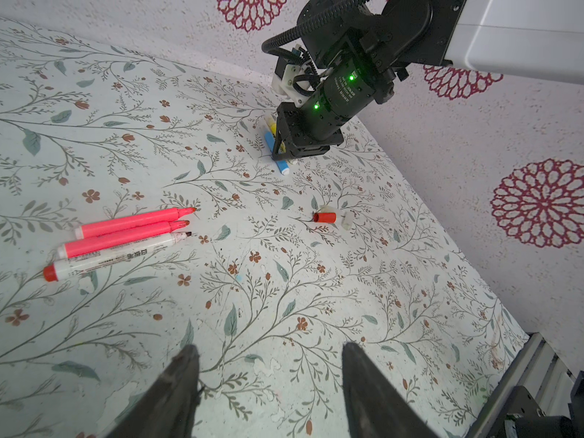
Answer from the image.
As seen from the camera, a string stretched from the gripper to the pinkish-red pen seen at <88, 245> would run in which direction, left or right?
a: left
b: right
a
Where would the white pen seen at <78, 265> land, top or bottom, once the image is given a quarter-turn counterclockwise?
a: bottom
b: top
a
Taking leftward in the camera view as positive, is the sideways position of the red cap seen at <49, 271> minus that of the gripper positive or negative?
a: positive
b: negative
a
